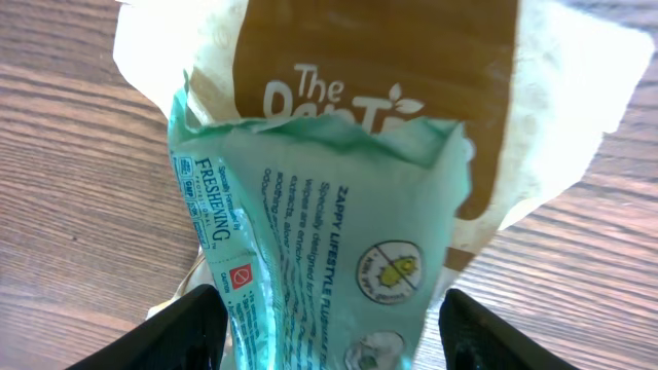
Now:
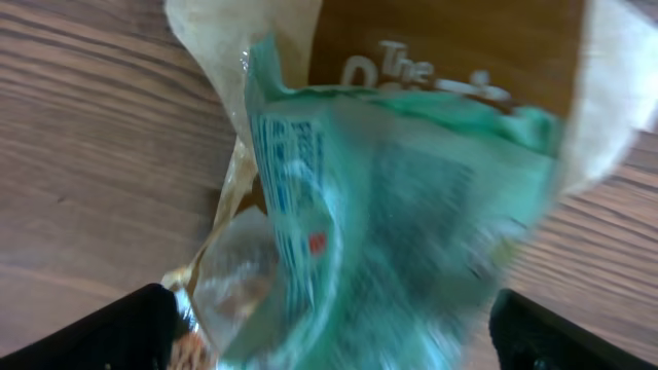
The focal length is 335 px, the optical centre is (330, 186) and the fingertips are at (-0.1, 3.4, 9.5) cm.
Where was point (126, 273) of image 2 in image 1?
[137, 306]
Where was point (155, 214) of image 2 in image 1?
[157, 248]
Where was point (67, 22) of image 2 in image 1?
[66, 79]
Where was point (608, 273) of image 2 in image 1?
[624, 294]
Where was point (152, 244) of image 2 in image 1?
[156, 277]
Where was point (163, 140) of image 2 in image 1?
[157, 178]
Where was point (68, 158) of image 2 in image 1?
[77, 200]
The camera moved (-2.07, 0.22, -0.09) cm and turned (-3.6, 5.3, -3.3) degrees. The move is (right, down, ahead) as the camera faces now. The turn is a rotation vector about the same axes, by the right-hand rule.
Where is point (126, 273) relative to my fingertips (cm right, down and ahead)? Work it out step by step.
In image 1: (137, 306)
Lens distortion: small
With the camera's turn undone = (137, 306) rotated by (3.6, -5.3, 3.3) degrees = (91, 277)
Shift in x = 91 - 126 = -35 px
Pixels from centre = 91 - 330 = -239 px
Depth = (focal length * move right - pixels from centre * move ahead) / shift = (335 * (-2.07) - (-239) * (-0.09)) / (-35) = (-693.45 - 21.51) / (-35) = -714.96 / (-35) = 20.4 cm
Right of the camera = (x - centre x) * depth / focal length = (126 - 330) * 20.4 / 335 = -12.4 cm
Down from the camera = (y - centre y) * depth / focal length = (273 - 186) * 20.4 / 335 = 5.3 cm
Offset = (right, down, depth) - fingertips = (-12.4, 5.3, 20.4) - (-0.1, 3.4, 9.5) = (-12.3, 1.9, 10.9) cm
Between the fingers? no
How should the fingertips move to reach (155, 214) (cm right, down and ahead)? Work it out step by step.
In image 1: (157, 248)
Lens distortion: small
With the camera's turn undone = (157, 248) rotated by (3.6, -5.3, 3.3) degrees = (115, 218)
Shift in x = 115 - 155 = -40 px
Pixels from centre = 115 - 330 = -215 px
Depth = (focal length * move right - pixels from centre * move ahead) / shift = (335 * (-2.07) - (-215) * (-0.09)) / (-40) = (-693.45 - 19.35) / (-40) = -712.8 / (-40) = 17.8 cm
Right of the camera = (x - centre x) * depth / focal length = (155 - 330) * 17.8 / 335 = -9.3 cm
Down from the camera = (y - centre y) * depth / focal length = (214 - 186) * 17.8 / 335 = 1.5 cm
Offset = (right, down, depth) - fingertips = (-9.3, 1.5, 17.8) - (-0.1, 3.4, 9.5) = (-9.2, -1.9, 8.3) cm
Between the fingers? no
